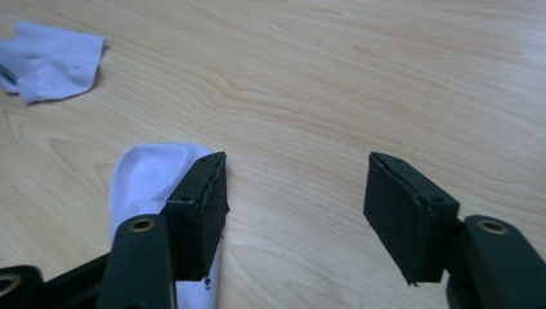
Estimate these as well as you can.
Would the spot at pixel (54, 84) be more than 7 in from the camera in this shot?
Yes.
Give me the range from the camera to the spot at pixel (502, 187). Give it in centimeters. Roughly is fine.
18 cm.
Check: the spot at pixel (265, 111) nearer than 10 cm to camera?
No.
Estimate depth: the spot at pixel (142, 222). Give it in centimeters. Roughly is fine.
7 cm.
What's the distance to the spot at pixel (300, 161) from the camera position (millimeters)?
202 mm.
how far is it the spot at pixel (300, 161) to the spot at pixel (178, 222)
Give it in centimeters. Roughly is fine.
14 cm.
